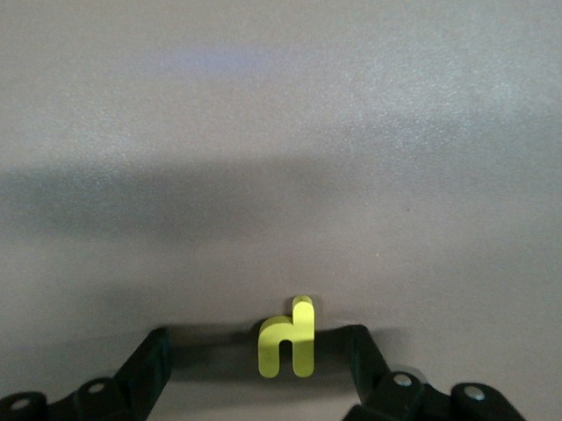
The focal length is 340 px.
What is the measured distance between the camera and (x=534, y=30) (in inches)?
4.89

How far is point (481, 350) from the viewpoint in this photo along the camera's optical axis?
145 millimetres

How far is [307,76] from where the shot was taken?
127 mm

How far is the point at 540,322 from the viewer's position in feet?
0.470

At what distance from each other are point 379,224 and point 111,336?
0.123 meters

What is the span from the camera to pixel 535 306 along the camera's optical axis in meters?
0.142

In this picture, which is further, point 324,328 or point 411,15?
point 324,328

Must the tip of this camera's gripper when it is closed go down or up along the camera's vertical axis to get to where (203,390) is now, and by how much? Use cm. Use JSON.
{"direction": "down", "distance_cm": 1.9}

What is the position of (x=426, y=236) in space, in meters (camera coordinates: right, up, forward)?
(0.058, -0.010, 0.137)

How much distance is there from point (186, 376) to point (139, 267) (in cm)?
5.3

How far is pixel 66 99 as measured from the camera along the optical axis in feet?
0.423

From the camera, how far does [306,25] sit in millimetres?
124

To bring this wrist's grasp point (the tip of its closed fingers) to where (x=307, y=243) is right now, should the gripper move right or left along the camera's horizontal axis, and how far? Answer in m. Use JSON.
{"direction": "right", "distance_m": 0.021}

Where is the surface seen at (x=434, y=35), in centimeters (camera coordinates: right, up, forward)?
(5.6, 6.5, 12.5)

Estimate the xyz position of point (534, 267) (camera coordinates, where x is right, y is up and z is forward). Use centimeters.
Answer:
(10.4, -2.3, 13.9)

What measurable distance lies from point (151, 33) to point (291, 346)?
0.446ft

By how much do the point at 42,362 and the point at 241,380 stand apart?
8.7 cm

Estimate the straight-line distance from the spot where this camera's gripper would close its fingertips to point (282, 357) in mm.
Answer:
21

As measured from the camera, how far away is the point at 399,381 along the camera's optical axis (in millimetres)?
105

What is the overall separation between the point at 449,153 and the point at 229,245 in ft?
0.308

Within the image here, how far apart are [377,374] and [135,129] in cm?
12.6

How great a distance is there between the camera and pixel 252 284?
0.141 m

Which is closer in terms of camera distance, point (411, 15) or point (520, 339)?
point (411, 15)

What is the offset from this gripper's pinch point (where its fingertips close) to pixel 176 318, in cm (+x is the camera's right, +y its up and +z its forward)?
(-3.4, 1.4, -2.0)

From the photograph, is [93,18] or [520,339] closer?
[93,18]
